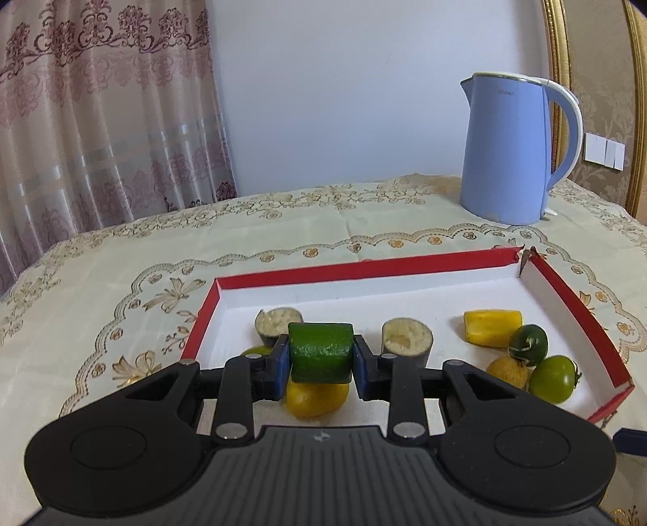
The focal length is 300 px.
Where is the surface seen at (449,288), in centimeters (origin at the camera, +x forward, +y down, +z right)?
(27.8, 1.9, 12.5)

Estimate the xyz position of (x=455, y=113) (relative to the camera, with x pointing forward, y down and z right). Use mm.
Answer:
(910, -557, 481)

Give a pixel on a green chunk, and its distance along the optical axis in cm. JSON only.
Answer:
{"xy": [320, 351], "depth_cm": 13.5}

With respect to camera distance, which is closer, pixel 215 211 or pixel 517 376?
pixel 517 376

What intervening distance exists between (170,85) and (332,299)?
1111 millimetres

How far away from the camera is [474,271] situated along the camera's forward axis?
0.907ft

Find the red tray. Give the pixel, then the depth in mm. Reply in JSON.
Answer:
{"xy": [364, 268], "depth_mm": 275}

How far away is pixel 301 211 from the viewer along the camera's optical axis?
48.4cm

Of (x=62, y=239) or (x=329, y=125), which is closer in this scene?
(x=62, y=239)

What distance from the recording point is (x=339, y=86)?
3.196 feet

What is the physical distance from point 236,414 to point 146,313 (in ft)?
0.93

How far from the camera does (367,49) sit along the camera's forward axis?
863 millimetres

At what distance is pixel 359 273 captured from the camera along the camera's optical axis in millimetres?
276

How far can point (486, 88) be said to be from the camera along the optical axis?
0.34 m

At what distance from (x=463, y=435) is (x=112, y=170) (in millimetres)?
1028

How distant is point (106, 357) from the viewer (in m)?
0.23

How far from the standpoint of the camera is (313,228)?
43.1 centimetres

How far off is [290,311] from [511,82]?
0.42 metres
